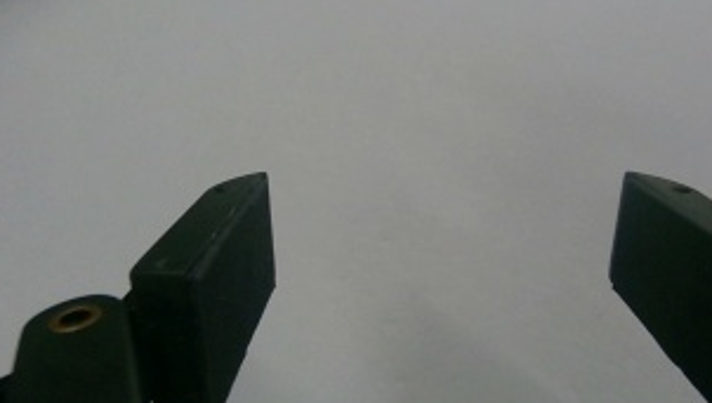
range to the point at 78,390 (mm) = 58
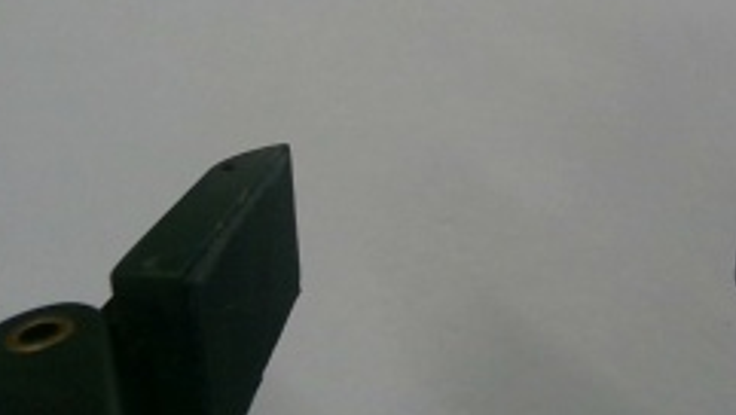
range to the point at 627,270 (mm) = 169
